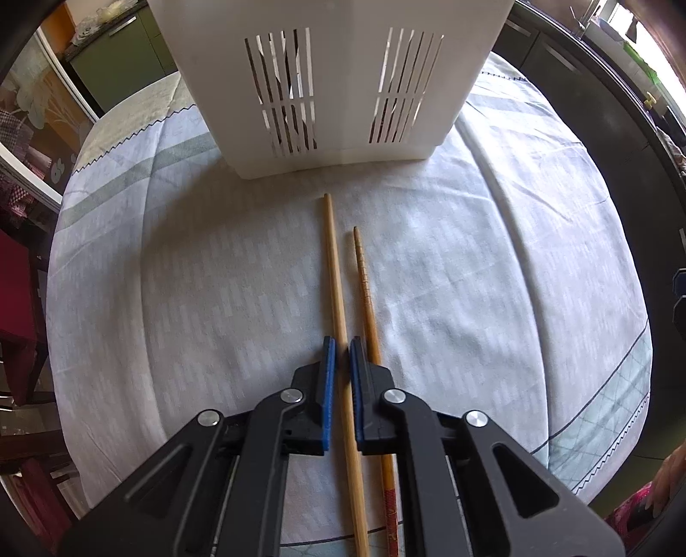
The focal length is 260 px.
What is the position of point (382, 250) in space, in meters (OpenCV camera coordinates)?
(0.022, -0.017, 0.143)

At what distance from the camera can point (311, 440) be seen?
65 mm

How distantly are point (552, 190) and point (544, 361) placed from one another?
14.3 centimetres

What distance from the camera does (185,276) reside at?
136mm

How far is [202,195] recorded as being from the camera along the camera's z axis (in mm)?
149

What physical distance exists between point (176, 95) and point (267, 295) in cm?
24.2

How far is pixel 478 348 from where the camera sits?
131mm

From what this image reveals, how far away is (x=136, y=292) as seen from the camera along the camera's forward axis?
13.3 cm

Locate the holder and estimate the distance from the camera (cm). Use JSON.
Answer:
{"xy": [335, 77], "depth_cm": 8.7}

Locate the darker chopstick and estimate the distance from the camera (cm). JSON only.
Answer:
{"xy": [367, 296], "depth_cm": 13.4}

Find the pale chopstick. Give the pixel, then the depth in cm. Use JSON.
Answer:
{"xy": [337, 291], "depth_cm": 13.4}

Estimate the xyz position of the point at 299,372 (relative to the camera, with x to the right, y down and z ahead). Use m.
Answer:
(-0.016, 0.035, 0.096)

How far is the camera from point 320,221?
0.146 meters

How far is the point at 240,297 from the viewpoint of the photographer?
0.441 ft

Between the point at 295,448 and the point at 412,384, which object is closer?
the point at 295,448

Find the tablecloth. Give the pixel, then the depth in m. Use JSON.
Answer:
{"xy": [472, 279], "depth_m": 0.141}

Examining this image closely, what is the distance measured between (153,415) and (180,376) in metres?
0.037

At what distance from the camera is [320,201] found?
14.9cm

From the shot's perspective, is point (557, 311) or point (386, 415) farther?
point (557, 311)

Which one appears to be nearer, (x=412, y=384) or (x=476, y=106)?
(x=412, y=384)

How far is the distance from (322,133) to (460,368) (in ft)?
0.479
